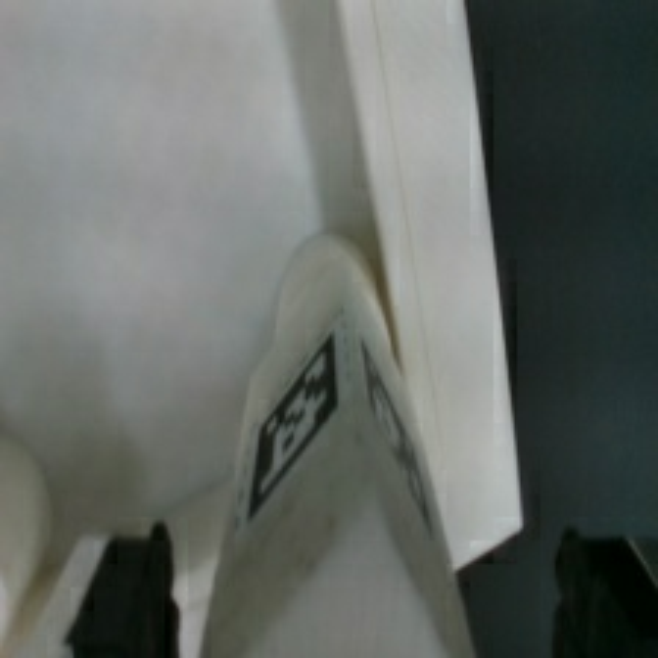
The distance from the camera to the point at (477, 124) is 12 centimetres.
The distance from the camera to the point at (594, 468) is 17 centimetres.
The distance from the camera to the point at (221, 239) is 15 centimetres.
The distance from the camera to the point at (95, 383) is 15 centimetres.
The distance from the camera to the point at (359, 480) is 6 centimetres.
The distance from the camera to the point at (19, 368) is 15 centimetres.
